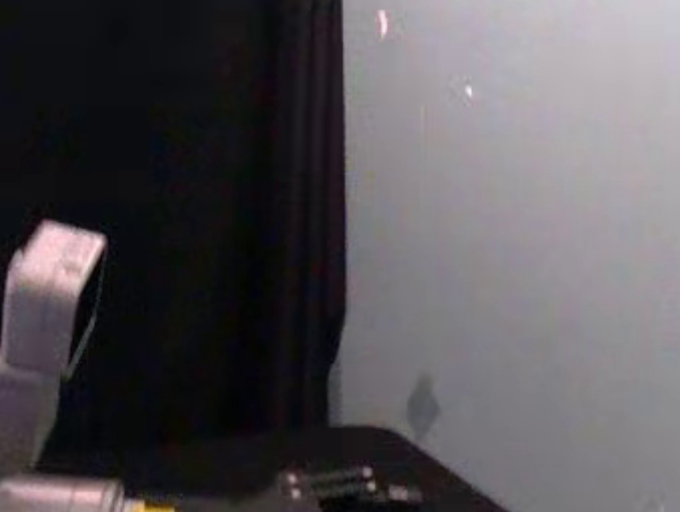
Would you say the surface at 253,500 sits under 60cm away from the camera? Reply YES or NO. YES
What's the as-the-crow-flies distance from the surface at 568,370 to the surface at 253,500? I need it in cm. Estimated: 33.7cm.
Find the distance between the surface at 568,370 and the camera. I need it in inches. It's roughly 24.6in from the lens.
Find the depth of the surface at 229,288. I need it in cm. 102.5cm from the camera.
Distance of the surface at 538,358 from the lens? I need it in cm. Its depth is about 66.0cm.
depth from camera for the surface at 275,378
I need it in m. That's 1.006m.
